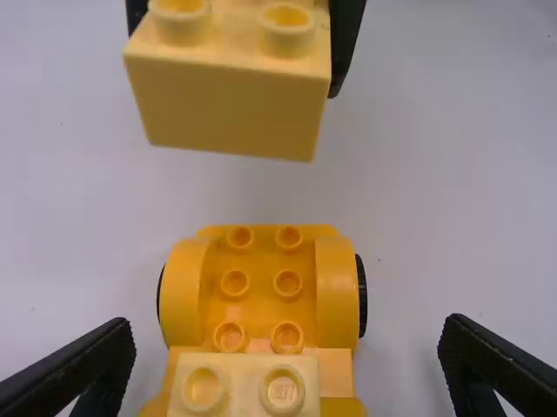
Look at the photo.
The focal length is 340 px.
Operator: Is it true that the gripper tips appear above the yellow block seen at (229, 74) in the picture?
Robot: no
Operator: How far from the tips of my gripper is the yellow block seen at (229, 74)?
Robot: 7.0 centimeters
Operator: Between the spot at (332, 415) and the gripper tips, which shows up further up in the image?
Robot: the gripper tips
